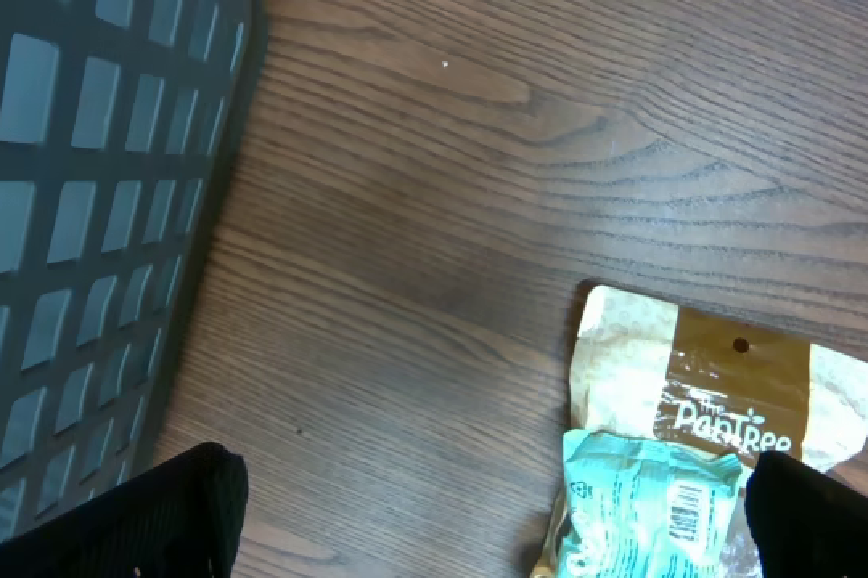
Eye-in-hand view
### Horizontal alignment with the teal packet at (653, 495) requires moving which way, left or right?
right

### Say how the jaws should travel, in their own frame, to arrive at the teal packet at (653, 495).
75 mm to the right, then 115 mm down, then 100 mm forward

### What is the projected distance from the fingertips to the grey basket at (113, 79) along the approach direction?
roughly 91 mm

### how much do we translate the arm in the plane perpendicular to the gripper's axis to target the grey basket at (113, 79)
109 mm to the left, then 61 mm up

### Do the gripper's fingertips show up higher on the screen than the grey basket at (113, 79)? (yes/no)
no

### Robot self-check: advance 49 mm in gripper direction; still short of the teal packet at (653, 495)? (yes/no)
yes

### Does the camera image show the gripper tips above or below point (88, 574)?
above

